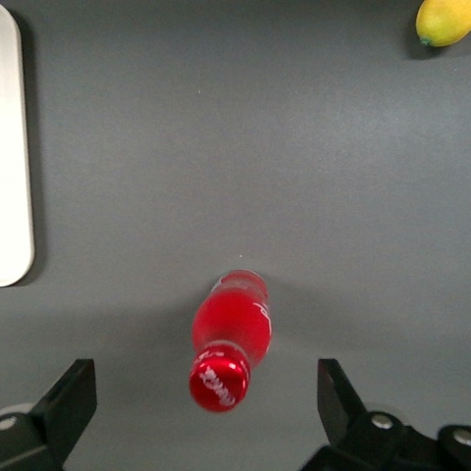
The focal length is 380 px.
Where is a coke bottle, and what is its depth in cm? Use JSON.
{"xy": [232, 333], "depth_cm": 20.1}
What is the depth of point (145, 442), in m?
0.353
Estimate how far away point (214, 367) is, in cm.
16.3
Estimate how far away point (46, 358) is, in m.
0.354
